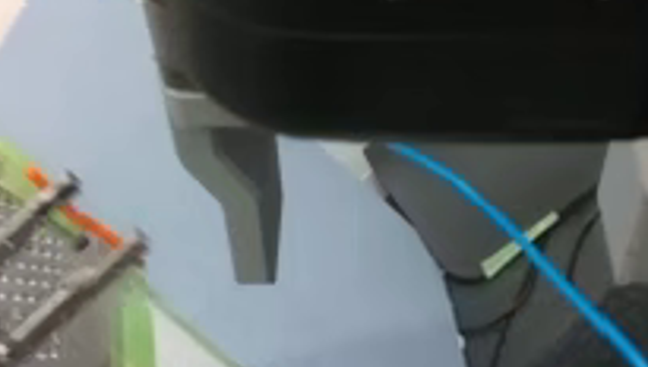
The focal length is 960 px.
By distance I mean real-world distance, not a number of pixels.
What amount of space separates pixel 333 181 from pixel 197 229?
0.34m

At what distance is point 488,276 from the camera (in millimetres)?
1285

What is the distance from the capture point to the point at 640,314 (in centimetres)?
82.0

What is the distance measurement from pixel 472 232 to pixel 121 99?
1.800ft

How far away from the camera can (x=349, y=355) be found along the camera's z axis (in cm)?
98.9

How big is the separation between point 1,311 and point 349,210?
28.12 inches

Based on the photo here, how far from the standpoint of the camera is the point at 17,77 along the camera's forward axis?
0.90 meters

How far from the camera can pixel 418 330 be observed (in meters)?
1.15

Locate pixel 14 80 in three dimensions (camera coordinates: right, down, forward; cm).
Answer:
(-27.8, -9.2, 88.7)

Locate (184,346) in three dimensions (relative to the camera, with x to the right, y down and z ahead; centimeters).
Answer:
(-10.9, 12.8, 75.7)

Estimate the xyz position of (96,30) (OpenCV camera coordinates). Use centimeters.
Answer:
(-24.5, -16.5, 105.7)

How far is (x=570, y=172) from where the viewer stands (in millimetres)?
1261

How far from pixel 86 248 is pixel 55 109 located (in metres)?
0.22

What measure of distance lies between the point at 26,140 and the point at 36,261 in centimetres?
21.7

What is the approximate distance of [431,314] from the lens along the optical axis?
1.20 m

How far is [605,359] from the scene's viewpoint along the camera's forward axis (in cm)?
80.0

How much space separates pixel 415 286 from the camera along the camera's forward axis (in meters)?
1.23

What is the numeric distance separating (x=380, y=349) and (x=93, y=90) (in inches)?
16.03
